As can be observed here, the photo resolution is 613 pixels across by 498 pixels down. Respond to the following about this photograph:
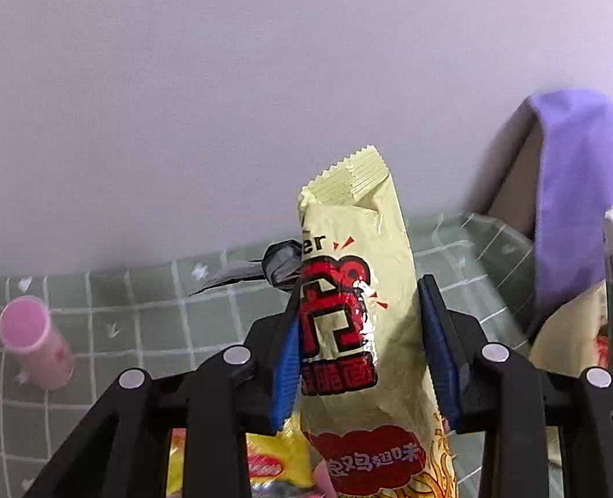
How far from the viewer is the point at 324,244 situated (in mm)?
95

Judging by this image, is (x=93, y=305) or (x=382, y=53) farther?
(x=93, y=305)

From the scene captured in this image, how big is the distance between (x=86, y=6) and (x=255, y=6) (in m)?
0.113

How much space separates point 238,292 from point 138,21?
9.47 inches

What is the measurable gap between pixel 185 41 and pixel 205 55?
0.65 inches

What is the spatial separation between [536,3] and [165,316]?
46.6cm

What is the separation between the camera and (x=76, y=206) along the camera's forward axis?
0.246 meters

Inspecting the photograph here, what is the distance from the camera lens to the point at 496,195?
40.6 centimetres

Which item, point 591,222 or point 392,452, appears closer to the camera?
point 392,452

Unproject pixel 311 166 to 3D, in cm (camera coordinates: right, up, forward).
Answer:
(0.3, 7.0, 29.7)

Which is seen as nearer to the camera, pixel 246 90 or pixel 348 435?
pixel 348 435

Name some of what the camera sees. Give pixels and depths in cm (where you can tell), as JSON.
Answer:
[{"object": "yellow wrapper", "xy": [268, 467], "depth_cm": 23.8}, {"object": "dark wrapper", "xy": [279, 266]}, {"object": "green checked cloth", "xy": [147, 314], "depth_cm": 30.6}, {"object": "pink cup", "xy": [34, 343]}, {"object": "yellow snack packet", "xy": [372, 355], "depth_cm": 9.1}]

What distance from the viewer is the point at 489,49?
25.6 cm

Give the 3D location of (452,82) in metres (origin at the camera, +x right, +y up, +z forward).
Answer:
(0.130, 0.150, 0.275)

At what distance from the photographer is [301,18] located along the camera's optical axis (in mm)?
201

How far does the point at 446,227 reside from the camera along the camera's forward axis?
1.279 feet

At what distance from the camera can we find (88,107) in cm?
19.6

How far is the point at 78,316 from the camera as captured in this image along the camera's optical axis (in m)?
0.281
